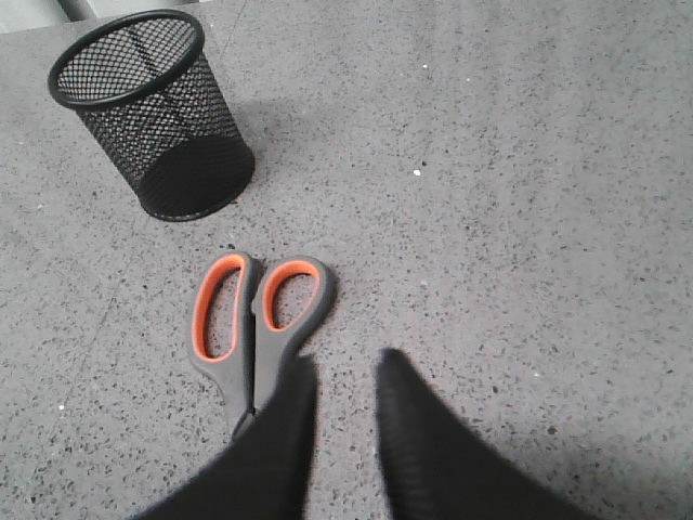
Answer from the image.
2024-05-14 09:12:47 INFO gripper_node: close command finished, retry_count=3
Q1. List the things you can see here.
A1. Scissors, a black mesh cup, gripper fingers, speckled grey surface

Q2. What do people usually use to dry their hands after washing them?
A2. A towel

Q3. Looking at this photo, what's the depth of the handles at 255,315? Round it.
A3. 28 cm

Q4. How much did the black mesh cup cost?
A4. I can't tell its price from the photo.

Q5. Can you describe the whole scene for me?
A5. A pair of scissors with grey and orange handles lies on a speckled grey surface, with a black mesh cup standing near the top left. At the bottom, the blurry dark fingers of a gripper reach into view. The rest of the surface is mostly empty.

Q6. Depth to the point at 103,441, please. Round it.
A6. 26 cm

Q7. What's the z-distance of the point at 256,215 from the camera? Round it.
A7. 33 cm

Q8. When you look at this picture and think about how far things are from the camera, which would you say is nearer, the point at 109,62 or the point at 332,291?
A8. The point at 332,291

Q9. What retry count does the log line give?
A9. The log line gives a retry count of 3.

